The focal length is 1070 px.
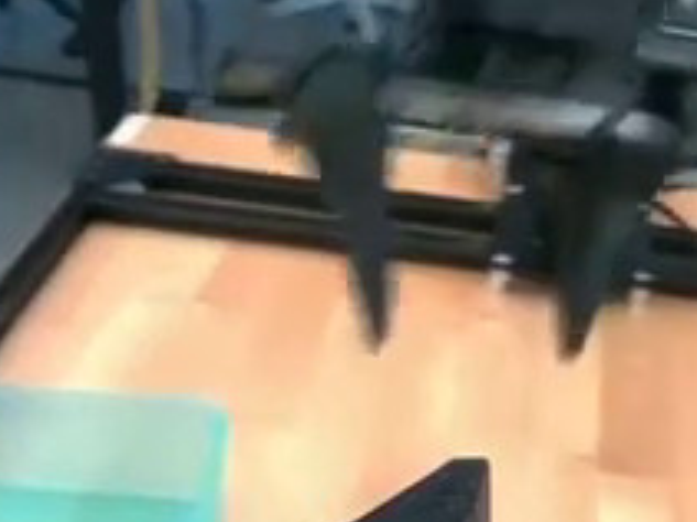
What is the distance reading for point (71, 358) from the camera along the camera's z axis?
2.402 ft

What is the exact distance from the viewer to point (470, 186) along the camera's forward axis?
906 millimetres

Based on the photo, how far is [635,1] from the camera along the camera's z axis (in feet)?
1.000

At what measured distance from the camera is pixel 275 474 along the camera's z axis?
0.644 metres

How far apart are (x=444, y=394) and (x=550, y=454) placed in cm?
8.5

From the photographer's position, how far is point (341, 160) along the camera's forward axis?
1.098ft

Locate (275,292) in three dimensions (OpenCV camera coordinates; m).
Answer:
(-0.048, 0.023, 0.800)

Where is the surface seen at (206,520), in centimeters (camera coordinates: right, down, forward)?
(-6.9, 13.3, 57.2)

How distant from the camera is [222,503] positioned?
62.7cm

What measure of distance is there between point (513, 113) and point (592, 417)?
1.269ft

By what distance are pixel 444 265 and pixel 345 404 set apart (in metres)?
0.176

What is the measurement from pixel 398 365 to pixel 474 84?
1.344ft

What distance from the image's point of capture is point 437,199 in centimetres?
87.7

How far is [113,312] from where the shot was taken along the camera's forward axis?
77.3cm

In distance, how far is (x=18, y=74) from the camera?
9.999ft

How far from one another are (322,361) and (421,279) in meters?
0.121

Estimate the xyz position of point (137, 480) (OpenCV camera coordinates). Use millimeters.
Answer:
(-112, 121, 622)
